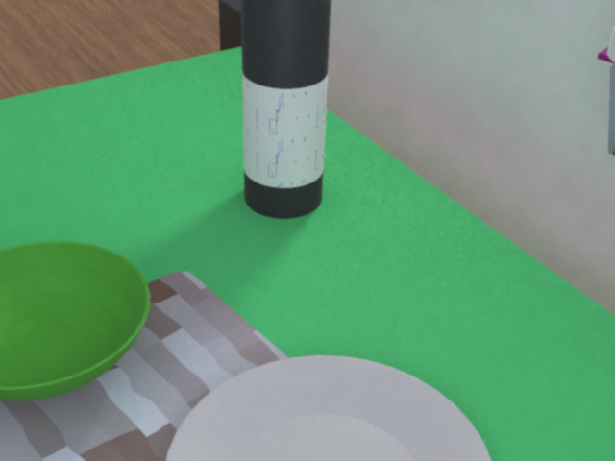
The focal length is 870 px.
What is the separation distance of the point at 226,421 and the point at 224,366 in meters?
0.076

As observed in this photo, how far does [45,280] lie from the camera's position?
31.88 inches

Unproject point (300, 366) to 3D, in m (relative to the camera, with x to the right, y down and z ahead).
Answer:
(-0.006, 0.114, 0.736)

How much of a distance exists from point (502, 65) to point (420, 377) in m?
0.453

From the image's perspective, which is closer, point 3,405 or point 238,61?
point 3,405

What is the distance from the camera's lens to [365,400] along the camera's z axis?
71.7 centimetres

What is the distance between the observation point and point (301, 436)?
0.691 m

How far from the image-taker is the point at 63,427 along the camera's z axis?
69.7cm

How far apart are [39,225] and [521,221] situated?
0.577 metres

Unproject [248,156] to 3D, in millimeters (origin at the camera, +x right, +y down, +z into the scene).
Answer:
(-63, -79, 931)

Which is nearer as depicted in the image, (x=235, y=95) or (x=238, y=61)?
(x=235, y=95)

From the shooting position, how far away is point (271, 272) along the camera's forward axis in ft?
2.867

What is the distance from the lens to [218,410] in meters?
0.695

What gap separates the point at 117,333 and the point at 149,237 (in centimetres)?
17.0

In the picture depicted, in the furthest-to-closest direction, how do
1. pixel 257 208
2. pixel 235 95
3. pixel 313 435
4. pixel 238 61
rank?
pixel 238 61, pixel 235 95, pixel 257 208, pixel 313 435

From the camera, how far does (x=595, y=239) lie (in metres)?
0.998

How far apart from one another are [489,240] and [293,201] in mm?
213

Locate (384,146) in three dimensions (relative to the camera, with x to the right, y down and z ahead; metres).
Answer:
(0.115, -0.125, 1.304)

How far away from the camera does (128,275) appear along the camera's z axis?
78.6 cm

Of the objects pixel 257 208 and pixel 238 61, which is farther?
pixel 238 61

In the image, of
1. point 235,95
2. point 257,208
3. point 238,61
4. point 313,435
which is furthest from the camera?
point 238,61

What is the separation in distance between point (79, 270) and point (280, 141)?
24.0 cm

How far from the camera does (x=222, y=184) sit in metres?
1.006
